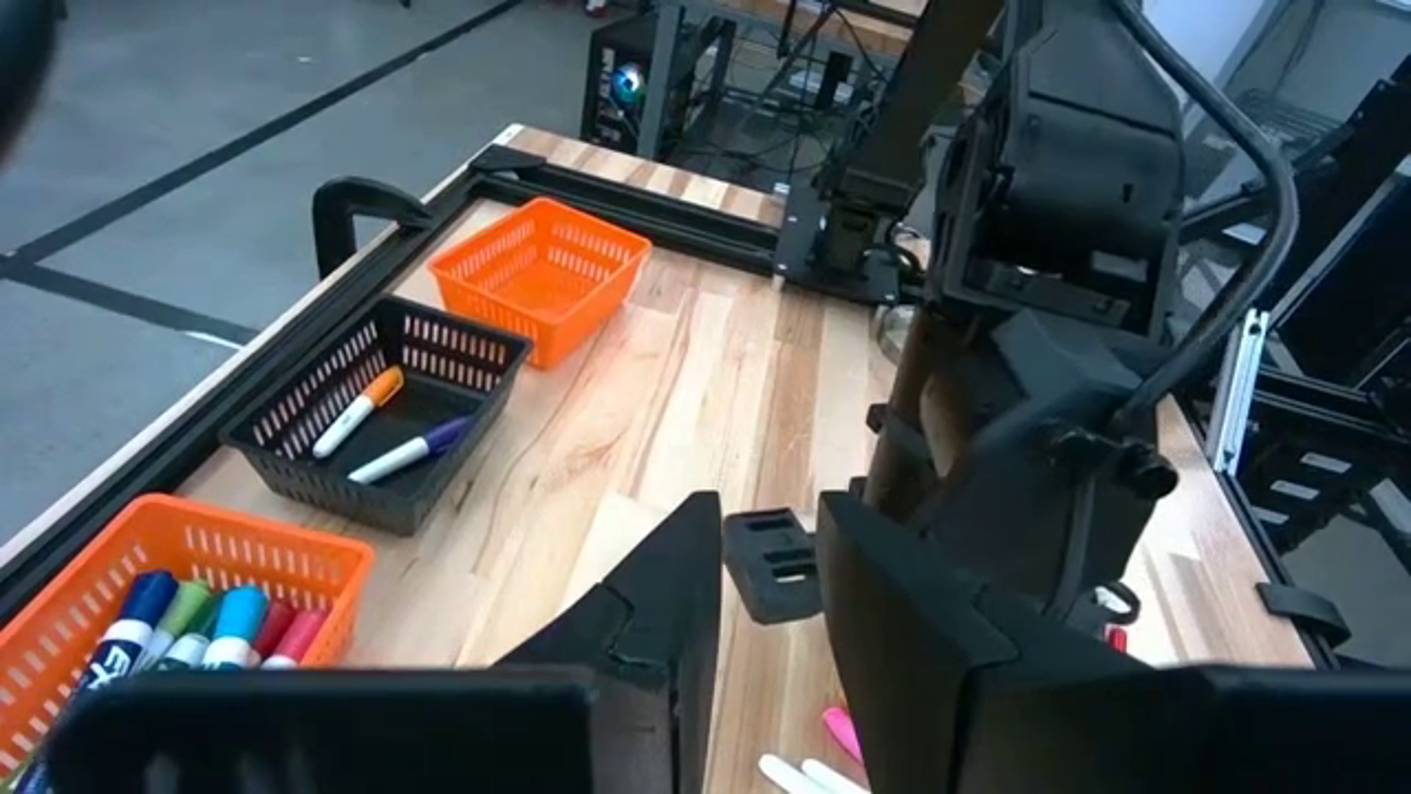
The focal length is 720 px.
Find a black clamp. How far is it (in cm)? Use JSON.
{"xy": [772, 563], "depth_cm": 32.5}
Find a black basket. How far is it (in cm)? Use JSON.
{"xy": [457, 356], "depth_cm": 48.9}
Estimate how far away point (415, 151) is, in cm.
257.2
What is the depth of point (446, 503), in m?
0.430
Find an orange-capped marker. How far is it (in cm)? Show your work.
Location: (384, 387)
Edge pixels: (314, 452), (399, 372)
Apparent size = sqrt((399 - 314)^2 + (452 - 372)^2) = 117 px
Actual size: about 7.8 cm
Depth = focal length * actual size / apparent size = 720 * 7.8 / 117 = 48.0 cm
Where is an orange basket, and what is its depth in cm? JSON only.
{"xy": [536, 276], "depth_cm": 62.4}
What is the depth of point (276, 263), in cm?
193.4
